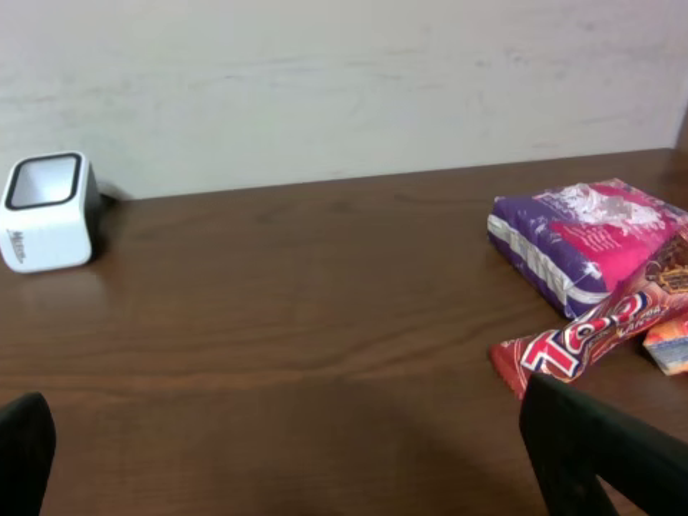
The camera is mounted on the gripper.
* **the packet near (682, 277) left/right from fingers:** right by 26 centimetres
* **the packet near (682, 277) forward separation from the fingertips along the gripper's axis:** 20 centimetres
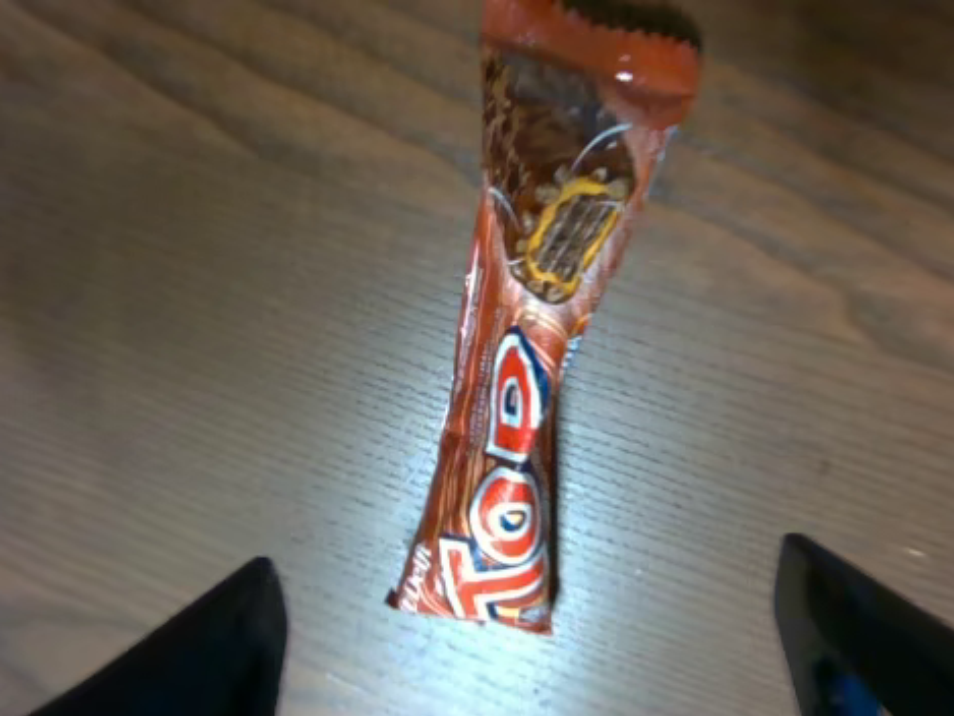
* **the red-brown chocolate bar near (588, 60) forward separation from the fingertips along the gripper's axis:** 9 centimetres
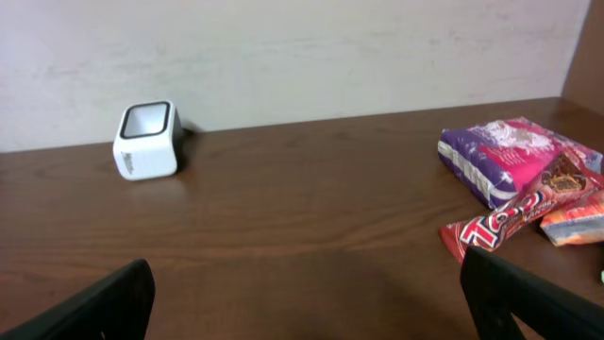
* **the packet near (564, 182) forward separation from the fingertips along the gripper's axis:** 20 centimetres
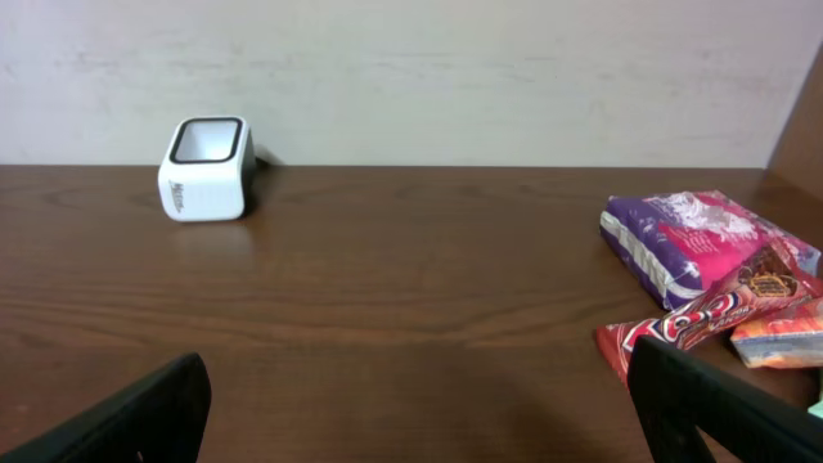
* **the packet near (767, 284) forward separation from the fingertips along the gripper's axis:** 19 centimetres
